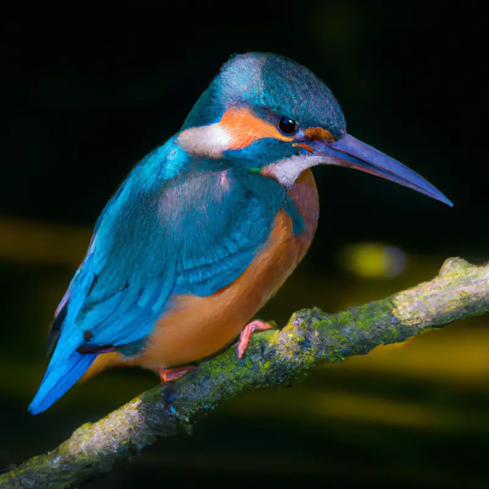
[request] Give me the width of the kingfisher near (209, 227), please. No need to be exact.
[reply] Looks like 54 mm.
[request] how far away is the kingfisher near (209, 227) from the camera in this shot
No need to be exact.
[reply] Estimated at 253 mm.
